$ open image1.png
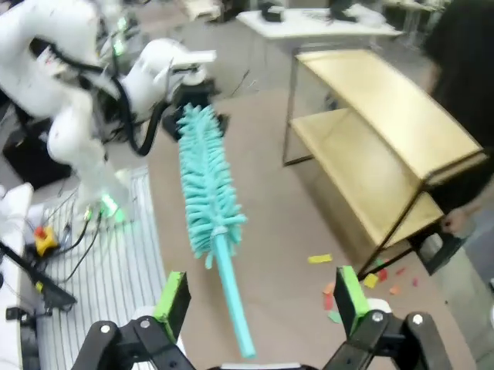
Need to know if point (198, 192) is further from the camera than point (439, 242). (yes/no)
no
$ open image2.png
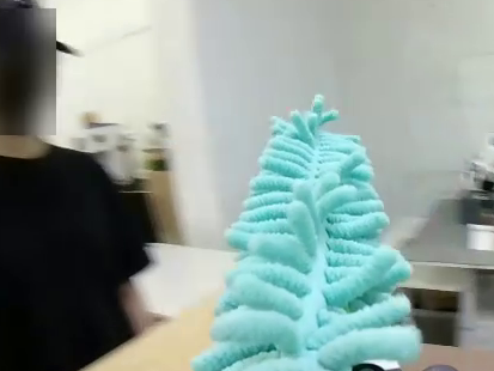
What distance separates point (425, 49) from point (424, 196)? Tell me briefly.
Around 114.2 centimeters.
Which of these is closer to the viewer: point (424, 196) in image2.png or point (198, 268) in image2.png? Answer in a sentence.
Point (198, 268) in image2.png is nearer.
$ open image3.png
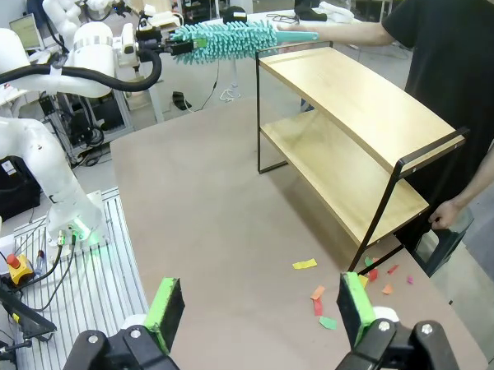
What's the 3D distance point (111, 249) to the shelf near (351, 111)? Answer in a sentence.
That's roughly 77.8 centimeters.
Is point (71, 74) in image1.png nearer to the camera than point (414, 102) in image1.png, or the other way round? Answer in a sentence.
Point (414, 102) in image1.png is the nearer one.
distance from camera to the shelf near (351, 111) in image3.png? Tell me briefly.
Maybe 45.1 centimeters.
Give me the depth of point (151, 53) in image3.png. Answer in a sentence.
The depth is 65.0 centimeters.
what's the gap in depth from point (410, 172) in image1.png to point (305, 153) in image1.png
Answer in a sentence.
Point (305, 153) in image1.png is 50.1 centimeters farther back.
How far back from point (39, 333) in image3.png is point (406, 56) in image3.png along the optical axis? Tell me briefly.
Something like 314.0 centimeters.
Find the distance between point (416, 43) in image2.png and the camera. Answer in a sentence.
Point (416, 43) in image2.png sits about 299.9 centimeters away.
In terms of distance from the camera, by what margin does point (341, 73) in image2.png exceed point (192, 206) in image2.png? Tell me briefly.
Just about 124.8 centimeters.
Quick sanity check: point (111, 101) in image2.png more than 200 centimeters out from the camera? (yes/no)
yes
